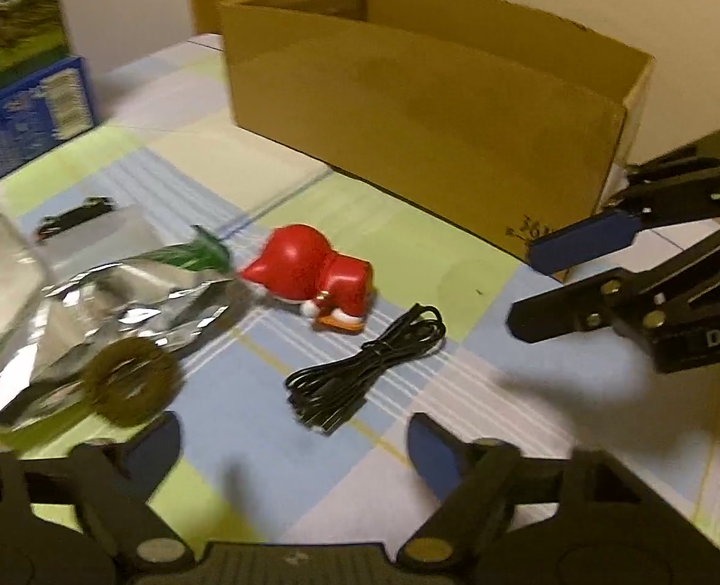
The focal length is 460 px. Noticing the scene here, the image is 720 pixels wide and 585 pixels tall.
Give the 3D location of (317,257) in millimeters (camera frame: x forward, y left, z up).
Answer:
(246, 23, 19)

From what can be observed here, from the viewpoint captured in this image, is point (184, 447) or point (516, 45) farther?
point (516, 45)

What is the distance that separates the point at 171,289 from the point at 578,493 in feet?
0.71

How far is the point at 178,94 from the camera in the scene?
0.48 m

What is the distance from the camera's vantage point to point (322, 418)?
20.7cm

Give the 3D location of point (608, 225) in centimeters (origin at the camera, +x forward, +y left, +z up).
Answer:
(18.0, -11.0, 3.0)

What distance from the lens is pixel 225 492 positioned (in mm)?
187

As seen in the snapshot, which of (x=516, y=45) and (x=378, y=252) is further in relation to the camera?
(x=516, y=45)

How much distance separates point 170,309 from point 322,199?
0.507ft

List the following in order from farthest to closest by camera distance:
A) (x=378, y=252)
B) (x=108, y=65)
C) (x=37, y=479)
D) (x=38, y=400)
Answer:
1. (x=108, y=65)
2. (x=378, y=252)
3. (x=38, y=400)
4. (x=37, y=479)

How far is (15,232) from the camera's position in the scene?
22.4 cm

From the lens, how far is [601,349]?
0.829 ft

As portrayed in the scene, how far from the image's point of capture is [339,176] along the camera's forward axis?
1.192 ft

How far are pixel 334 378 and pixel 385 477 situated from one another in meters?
0.05

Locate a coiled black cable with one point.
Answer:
(363, 367)

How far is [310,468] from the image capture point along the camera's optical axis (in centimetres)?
19.8

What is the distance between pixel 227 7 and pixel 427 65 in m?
0.20

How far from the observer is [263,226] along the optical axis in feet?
1.04
